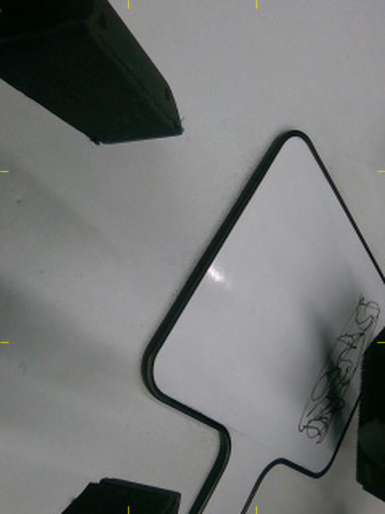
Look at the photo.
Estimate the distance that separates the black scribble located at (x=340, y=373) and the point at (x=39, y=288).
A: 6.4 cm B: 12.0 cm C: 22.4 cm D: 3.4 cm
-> C: 22.4 cm
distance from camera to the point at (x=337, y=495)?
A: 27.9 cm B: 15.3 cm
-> A: 27.9 cm
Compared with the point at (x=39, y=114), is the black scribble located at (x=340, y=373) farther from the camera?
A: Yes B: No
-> A: Yes
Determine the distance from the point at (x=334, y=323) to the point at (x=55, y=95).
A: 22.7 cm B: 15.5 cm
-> A: 22.7 cm
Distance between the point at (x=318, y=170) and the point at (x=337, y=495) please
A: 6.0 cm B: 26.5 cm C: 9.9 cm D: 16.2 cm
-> B: 26.5 cm
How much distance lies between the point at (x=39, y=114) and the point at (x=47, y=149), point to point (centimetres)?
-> 1.1 cm
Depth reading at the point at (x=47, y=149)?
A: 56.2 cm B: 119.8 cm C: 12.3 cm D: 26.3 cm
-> C: 12.3 cm
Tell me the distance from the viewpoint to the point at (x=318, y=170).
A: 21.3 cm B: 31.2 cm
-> A: 21.3 cm
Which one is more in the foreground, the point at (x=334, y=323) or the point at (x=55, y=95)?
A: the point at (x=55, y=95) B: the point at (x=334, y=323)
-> A: the point at (x=55, y=95)
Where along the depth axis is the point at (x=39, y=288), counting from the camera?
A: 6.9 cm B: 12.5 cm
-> B: 12.5 cm
